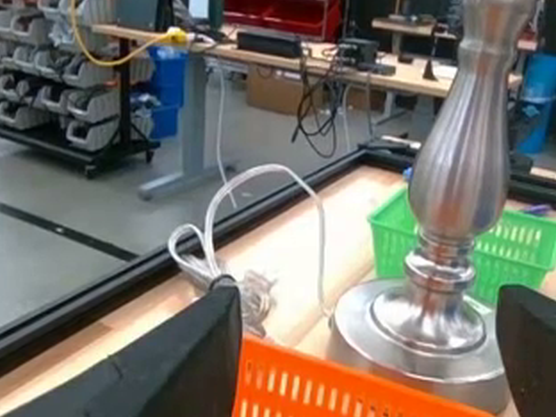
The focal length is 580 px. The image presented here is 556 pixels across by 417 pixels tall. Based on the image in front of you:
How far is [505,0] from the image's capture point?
29.0 centimetres

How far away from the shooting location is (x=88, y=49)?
2532 millimetres

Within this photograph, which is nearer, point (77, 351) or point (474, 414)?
point (474, 414)

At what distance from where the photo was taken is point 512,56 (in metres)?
0.31

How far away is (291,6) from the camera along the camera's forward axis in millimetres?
4817

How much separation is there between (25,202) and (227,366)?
251.3 centimetres

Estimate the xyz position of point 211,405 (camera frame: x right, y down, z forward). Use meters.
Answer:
(-0.010, 0.029, 0.085)

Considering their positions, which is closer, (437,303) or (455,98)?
(455,98)

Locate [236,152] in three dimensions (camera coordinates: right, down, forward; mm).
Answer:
(-213, -294, 3068)

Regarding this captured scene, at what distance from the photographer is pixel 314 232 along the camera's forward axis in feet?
1.88

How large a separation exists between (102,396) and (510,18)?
29.3 cm

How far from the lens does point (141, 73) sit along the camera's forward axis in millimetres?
2911

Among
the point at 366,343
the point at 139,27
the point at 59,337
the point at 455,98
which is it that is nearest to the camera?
the point at 455,98

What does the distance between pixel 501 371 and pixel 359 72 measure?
1827 millimetres

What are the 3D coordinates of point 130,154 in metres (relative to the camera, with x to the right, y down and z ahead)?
(-0.721, -0.268, 2.924)

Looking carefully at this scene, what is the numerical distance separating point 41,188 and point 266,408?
2457 mm

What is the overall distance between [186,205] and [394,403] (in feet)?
7.48

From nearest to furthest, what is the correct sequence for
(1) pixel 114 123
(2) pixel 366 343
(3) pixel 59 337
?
(2) pixel 366 343
(3) pixel 59 337
(1) pixel 114 123

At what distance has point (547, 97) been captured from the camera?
129.69 inches

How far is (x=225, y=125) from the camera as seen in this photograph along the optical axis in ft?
11.43

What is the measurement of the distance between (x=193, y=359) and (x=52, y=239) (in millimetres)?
2208

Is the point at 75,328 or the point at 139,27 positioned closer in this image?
the point at 75,328

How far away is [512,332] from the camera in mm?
96
